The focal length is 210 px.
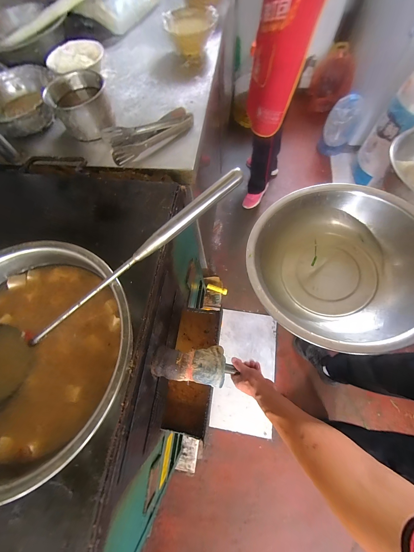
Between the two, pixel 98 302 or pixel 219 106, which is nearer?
pixel 98 302

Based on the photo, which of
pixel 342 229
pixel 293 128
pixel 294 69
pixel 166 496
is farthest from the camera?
pixel 293 128

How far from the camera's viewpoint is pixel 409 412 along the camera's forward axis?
104.0 cm

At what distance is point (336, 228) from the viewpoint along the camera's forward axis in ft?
1.605

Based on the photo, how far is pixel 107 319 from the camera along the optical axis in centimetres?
28.9

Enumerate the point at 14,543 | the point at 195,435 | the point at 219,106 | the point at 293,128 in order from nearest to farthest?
the point at 14,543 < the point at 195,435 < the point at 219,106 < the point at 293,128

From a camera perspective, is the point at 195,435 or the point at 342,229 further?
the point at 195,435

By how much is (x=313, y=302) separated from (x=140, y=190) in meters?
0.445

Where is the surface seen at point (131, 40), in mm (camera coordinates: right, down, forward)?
(-256, -803, 722)

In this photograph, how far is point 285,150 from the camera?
1.669m

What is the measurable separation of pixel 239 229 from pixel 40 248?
1354 mm

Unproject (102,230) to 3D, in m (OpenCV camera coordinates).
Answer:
(-0.214, -0.094, 0.436)

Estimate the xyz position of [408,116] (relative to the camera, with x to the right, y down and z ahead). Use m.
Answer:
(1.068, -0.847, 1.126)

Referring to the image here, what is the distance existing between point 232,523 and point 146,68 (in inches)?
73.72

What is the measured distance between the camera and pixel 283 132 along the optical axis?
169.5 cm

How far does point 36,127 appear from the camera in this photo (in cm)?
57.0

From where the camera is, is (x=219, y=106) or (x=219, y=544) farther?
(x=219, y=106)

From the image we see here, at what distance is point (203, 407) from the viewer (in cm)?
58.1

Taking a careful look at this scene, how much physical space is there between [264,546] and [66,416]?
4.413ft

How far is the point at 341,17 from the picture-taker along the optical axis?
5.736 ft

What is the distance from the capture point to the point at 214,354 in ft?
1.342

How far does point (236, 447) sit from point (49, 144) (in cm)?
140.8

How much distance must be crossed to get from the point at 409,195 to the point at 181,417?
50.68 inches
